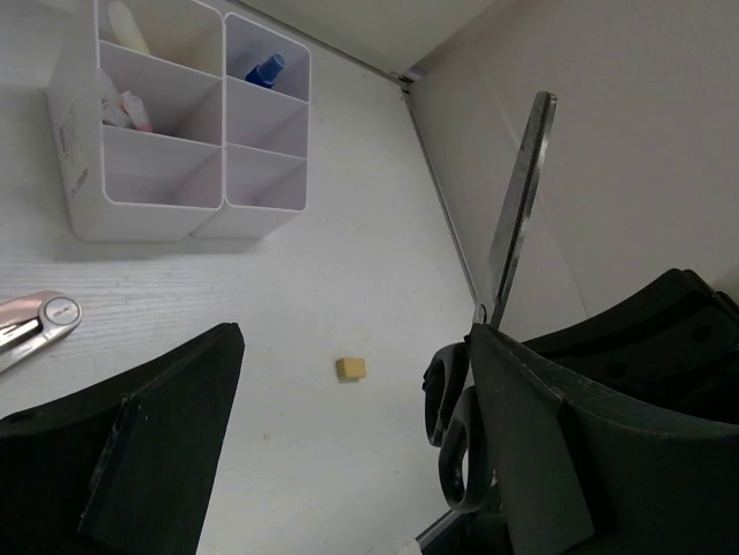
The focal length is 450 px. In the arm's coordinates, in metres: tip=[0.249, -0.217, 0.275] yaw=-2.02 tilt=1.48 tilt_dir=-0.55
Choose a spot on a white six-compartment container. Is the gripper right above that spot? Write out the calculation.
White six-compartment container: pixel (219, 172)
Where the gripper would land: (88, 449)
Error right in the picture ~ 0.013 m
Error up in the picture ~ 0.210 m
Picture right, in the arm's axes = (cos(yaw), sin(yaw)) = (cos(-2.02), sin(-2.02)) = (-0.434, -0.901)
Picture up, in the arm's axes = (-sin(yaw), cos(yaw)) = (0.901, -0.434)
Move = error right * picture right + error up * picture up = 0.013 * (-0.434, -0.901) + 0.210 * (0.901, -0.434) = (0.184, -0.103) m
Target = tip + move = (0.249, -0.217) + (0.184, -0.103) = (0.433, -0.320) m
Distance to move = sqrt(0.184**2 + (-0.103)**2) = 0.211 m
Lined up (within 0.02 m)? 0.211 >= 0.02, so no
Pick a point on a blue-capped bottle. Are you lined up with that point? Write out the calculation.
Blue-capped bottle: pixel (262, 75)
Where the gripper would land: (88, 449)
Error right in the picture ~ 0.017 m
Error up in the picture ~ 0.310 m
Picture right, in the arm's axes = (cos(yaw), sin(yaw)) = (cos(-2.02), sin(-2.02)) = (-0.434, -0.901)
Picture up, in the arm's axes = (-sin(yaw), cos(yaw)) = (0.901, -0.434)
Move = error right * picture right + error up * picture up = 0.017 * (-0.434, -0.901) + 0.310 * (0.901, -0.434) = (0.272, -0.150) m
Target = tip + move = (0.249, -0.217) + (0.272, -0.150) = (0.521, -0.367) m
Distance to move = sqrt(0.272**2 + (-0.150)**2) = 0.311 m
Lined up (within 0.02 m)? 0.311 >= 0.02, so no
